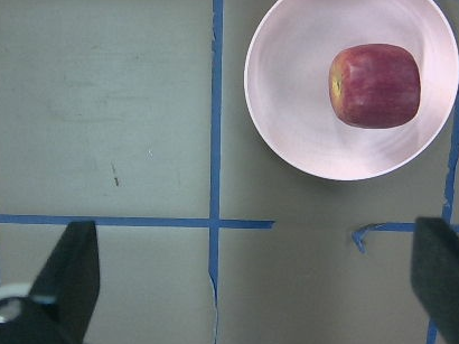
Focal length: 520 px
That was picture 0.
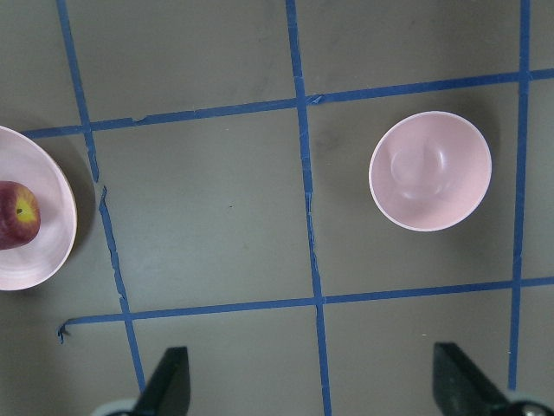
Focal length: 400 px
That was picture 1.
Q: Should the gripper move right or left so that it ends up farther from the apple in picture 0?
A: left
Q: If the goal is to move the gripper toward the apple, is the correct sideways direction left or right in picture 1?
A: left
